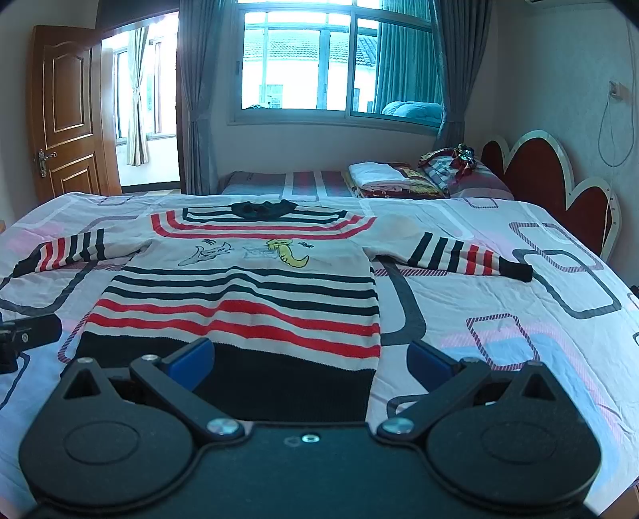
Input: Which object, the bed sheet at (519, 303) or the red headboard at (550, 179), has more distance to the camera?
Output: The red headboard sits farther back.
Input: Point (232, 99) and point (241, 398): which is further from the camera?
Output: Point (232, 99), I'd say.
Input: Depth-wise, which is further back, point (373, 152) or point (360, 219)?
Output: Point (373, 152), I'd say.
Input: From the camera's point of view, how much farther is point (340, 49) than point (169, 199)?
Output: That's about 3.5 feet.
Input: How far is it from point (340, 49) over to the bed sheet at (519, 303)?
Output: My estimate is 7.4 feet.
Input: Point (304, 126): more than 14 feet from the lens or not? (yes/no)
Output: No
